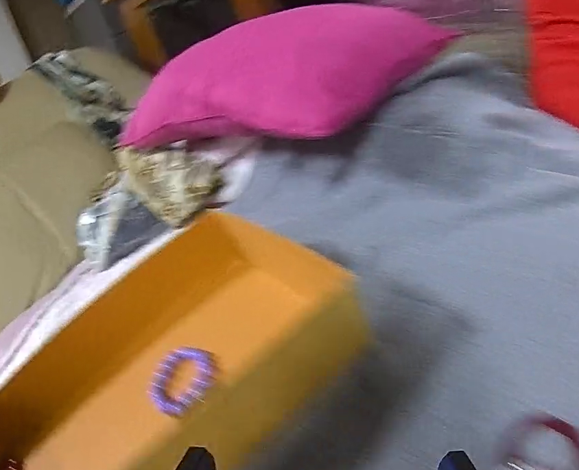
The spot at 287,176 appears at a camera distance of 529 millimetres.
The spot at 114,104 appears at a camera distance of 829 millimetres.
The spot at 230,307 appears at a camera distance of 359 millimetres.
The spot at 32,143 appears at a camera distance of 704 millimetres.
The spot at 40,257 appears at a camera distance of 609 millimetres.
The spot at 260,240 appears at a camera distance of 342 millimetres.
